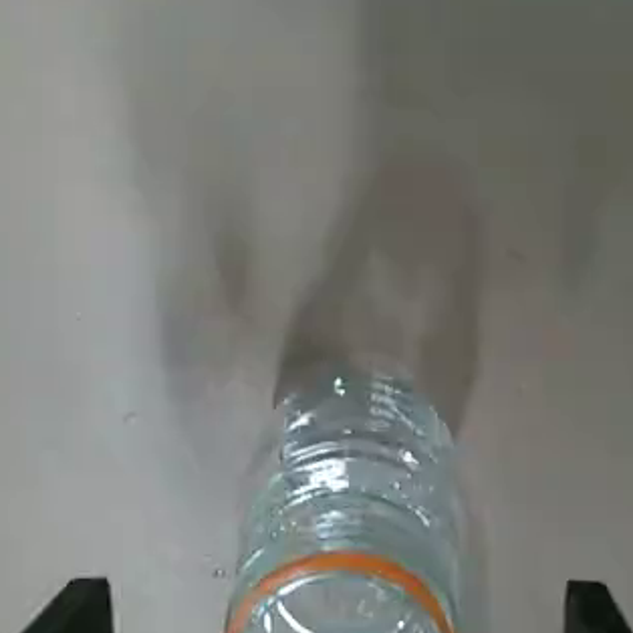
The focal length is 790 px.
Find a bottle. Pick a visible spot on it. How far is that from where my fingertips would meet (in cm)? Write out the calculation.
Where the fingertips would meet: at (343, 593), depth ≈ 15.6 cm
Bottle: at (343, 609), depth ≈ 15.3 cm
Ahead = object depth - fingertip depth = 15.3 - 15.6 = -0.3 cm
Right of the fingertips ≈ 0.0 cm
Down from the fingertips ≈ 0.2 cm
Total distance = sqrt(ahead^2 + right^2 + down^2) = sqrt((-0.3)^2 + 0.0^2 + 0.2^2) = 0.4 cm
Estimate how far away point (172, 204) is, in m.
0.215
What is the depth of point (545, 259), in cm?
21.9
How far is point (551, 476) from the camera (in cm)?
23.5
